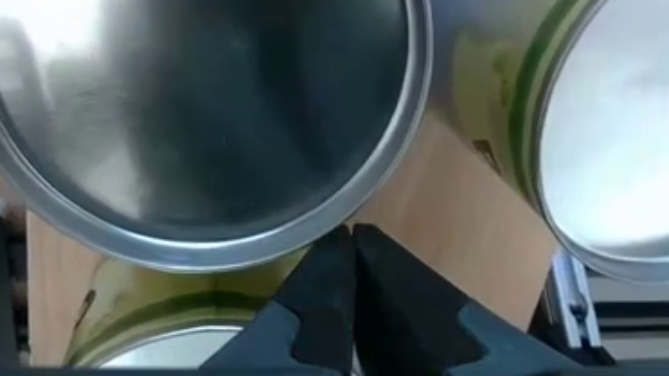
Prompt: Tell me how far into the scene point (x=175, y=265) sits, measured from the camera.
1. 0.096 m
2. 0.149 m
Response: 1

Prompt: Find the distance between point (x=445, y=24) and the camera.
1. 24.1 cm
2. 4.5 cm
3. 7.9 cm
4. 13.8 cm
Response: 4

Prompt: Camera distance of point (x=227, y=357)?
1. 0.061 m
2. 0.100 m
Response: 1

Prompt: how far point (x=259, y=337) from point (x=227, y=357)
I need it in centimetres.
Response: 0.5 cm.

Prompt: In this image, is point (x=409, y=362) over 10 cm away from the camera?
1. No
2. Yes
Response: 1

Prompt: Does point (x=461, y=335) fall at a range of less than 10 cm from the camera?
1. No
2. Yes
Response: 2

